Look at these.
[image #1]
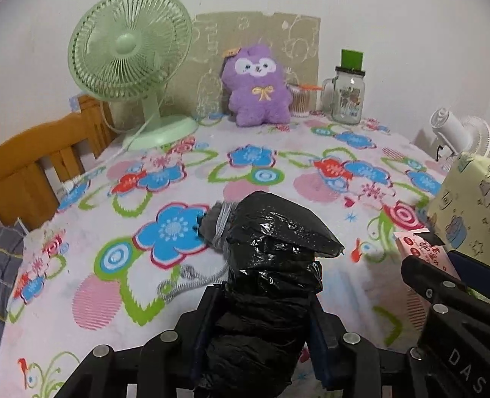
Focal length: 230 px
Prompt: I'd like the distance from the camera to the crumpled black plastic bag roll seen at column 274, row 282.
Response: 92 mm.

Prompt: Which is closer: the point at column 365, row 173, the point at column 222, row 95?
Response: The point at column 365, row 173.

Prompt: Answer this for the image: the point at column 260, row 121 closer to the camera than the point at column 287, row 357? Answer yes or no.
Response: No.

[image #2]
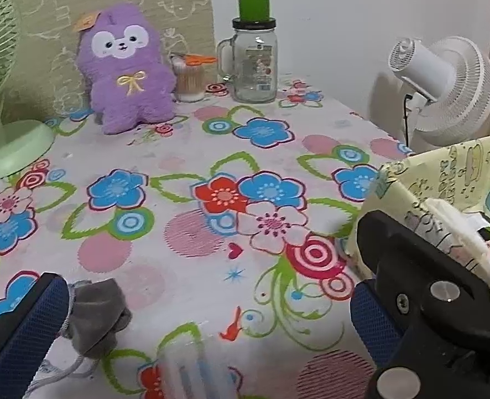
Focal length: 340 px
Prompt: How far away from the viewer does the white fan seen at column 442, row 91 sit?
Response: 686 mm.

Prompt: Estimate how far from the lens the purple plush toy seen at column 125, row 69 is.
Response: 457 mm.

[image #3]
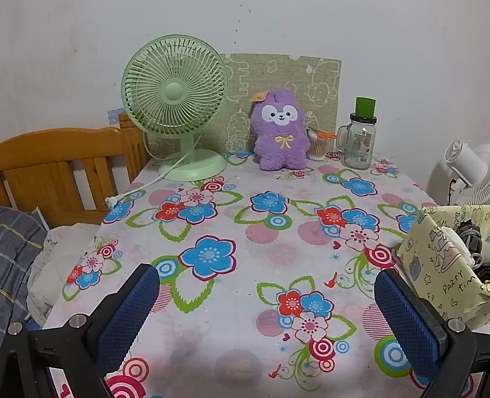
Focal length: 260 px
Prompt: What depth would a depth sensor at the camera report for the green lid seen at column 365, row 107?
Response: 567 mm.

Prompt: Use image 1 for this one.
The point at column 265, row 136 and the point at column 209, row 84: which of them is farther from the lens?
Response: The point at column 209, row 84.

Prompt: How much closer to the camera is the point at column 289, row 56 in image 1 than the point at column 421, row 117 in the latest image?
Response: 177 mm.

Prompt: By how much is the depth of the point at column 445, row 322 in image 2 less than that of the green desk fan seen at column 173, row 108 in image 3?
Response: 411 mm.

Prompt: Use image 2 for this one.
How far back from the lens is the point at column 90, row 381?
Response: 198 mm.

